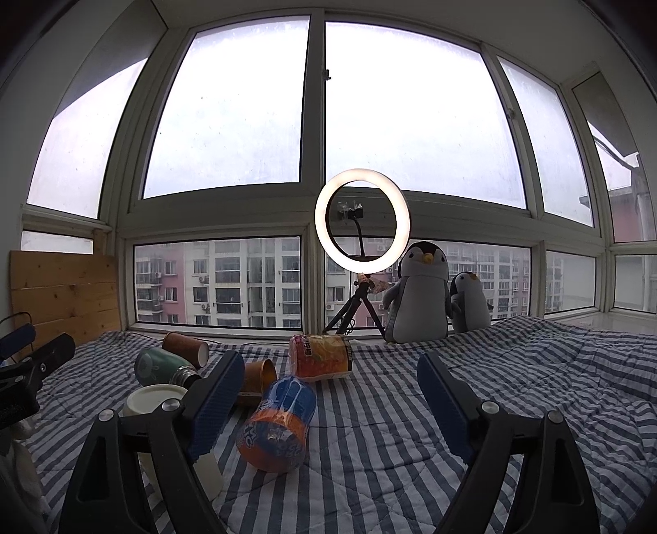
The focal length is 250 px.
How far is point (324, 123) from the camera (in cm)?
71.6
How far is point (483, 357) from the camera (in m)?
0.481
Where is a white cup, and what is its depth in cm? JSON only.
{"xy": [142, 401], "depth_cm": 14.8}
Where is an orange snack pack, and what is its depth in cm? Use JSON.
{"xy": [315, 356], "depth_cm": 39.8}
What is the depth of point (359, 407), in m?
0.331
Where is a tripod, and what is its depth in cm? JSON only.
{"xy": [352, 304], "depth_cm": 63.8}
